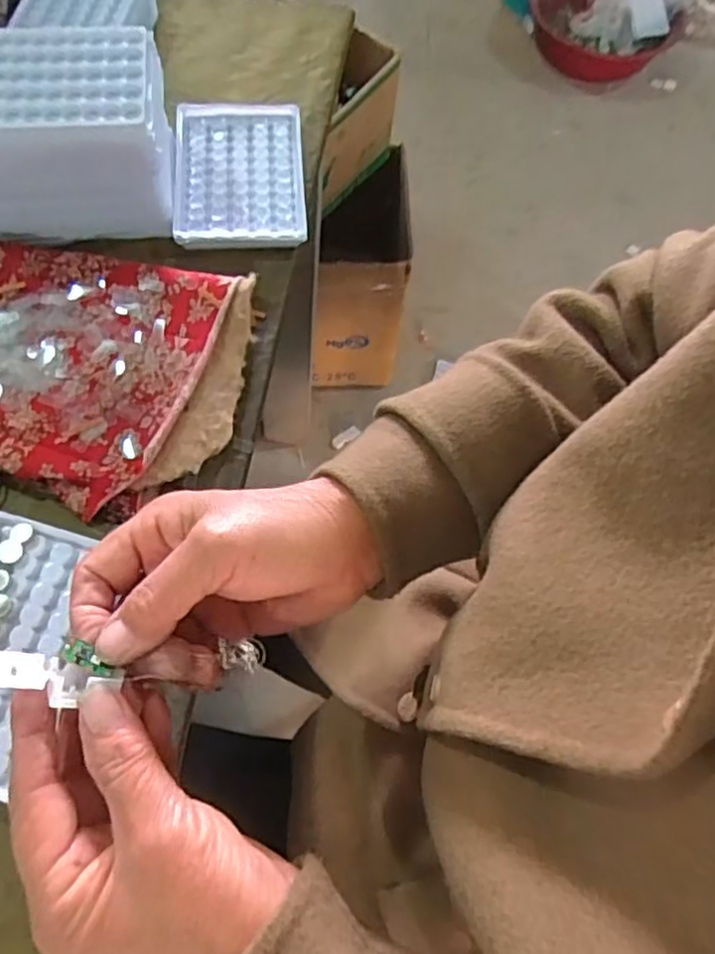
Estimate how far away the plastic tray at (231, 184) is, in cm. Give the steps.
Endpoints: (239, 104), (239, 248)
True size ≈ 10.7 cm
Apparent size = 248 − 104 = 144 px
Focal length ≈ 670 px
Depth = focal length × true size ÷ apparent size = 670 × 10.7 ÷ 144 = 49.8 cm
